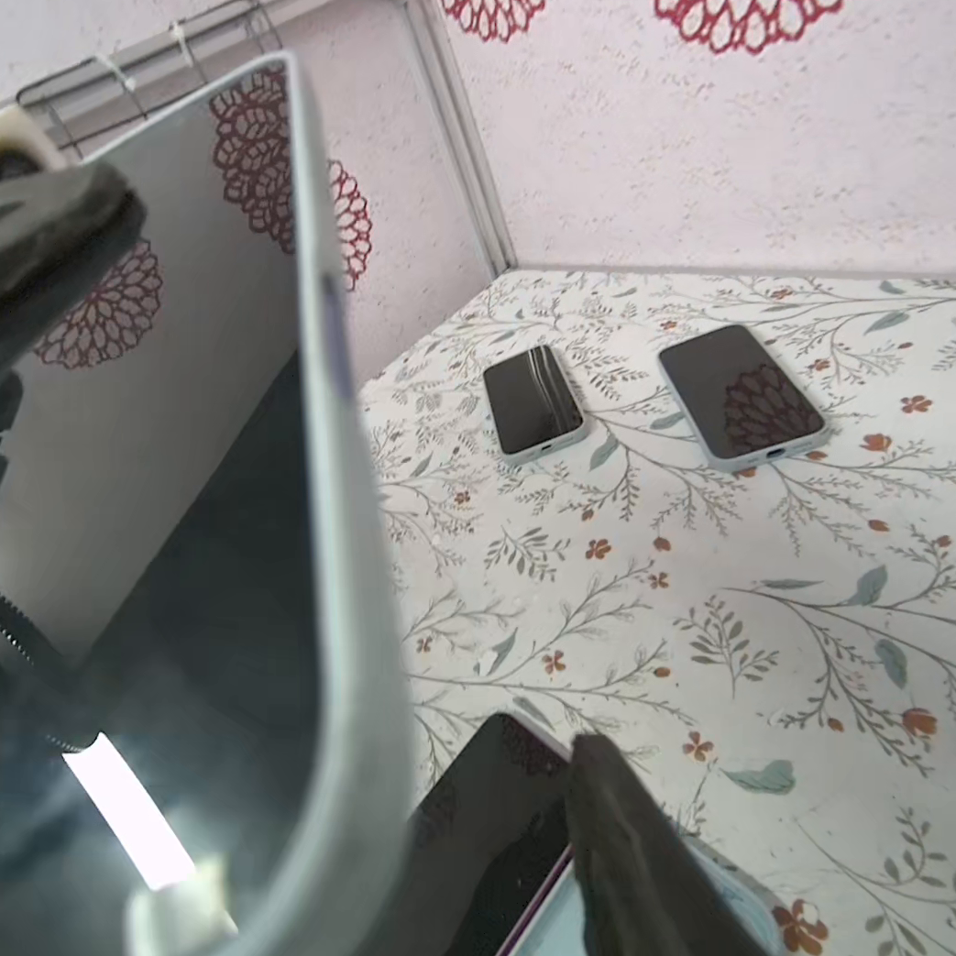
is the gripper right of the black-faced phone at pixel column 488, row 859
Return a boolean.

false

